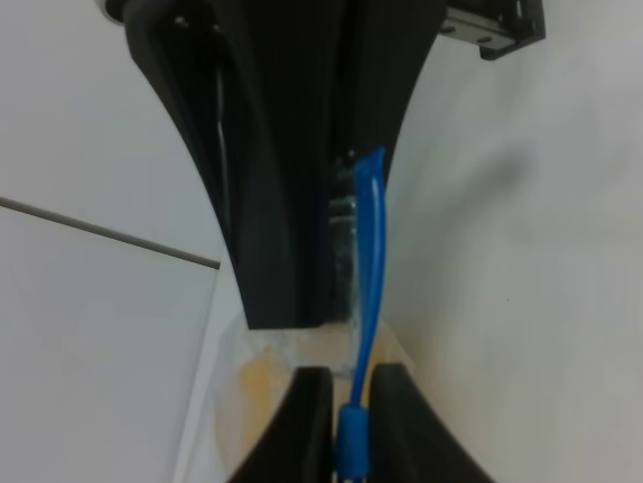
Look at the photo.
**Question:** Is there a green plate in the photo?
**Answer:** No, there is no green plate in view.

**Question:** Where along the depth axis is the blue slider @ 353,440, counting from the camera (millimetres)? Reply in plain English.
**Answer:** Seen from the camera, the blue slider @ 353,440 lies at a depth of 108 millimetres.

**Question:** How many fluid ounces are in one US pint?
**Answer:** 16 fluid ounces

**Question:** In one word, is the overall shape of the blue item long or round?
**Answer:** Long

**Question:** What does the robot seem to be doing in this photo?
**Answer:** It seems to be gripping or pulling on one end of a thin strip.

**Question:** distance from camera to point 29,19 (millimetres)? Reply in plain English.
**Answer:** From the lens, point 29,19 is about 503 millimetres away.

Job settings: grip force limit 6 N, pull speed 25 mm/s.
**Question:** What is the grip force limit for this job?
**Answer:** 6 N

